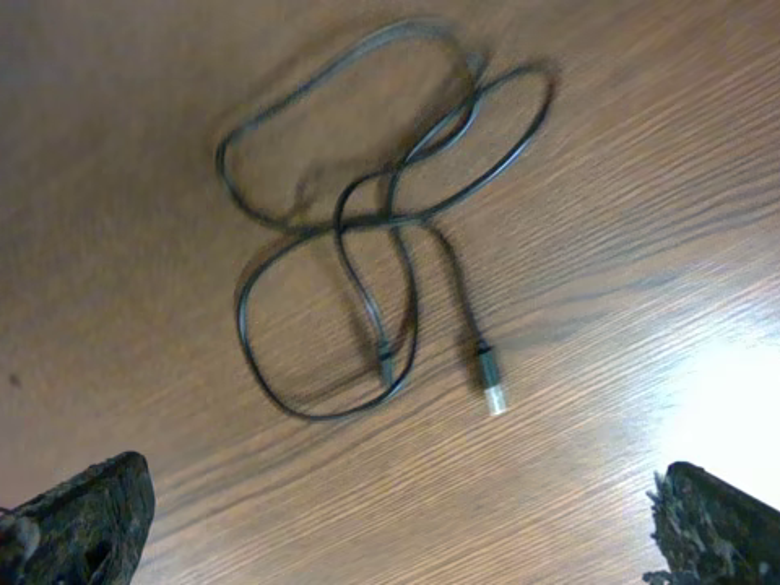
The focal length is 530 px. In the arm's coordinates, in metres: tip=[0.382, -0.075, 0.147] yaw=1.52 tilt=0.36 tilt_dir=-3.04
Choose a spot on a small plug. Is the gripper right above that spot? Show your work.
Small plug: at (485, 351)
Spot straight below the gripper: (429, 345)
Offset right in the picture ≈ 0.025 m
Offset up in the picture ≈ -0.002 m
Picture right, in the arm's axes = (cos(yaw), sin(yaw)) = (cos(1.52), sin(1.52)) = (0.051, 0.999)
Picture up, in the arm's axes = (-sin(yaw), cos(yaw)) = (-0.999, 0.051)
Move = offset right × picture right + offset up × picture up = 0.025 × (0.051, 0.999) + (-0.002) × (-0.999, 0.051) = (0.003, 0.025) m
Goal = tip + move = (0.382, -0.075) + (0.003, 0.025) = (0.385, -0.050) m
Distance to move = √(0.003² + 0.025²) = 0.025 m
Lined up (within 0.02 m)? 0.025 ≥ 0.02, so no
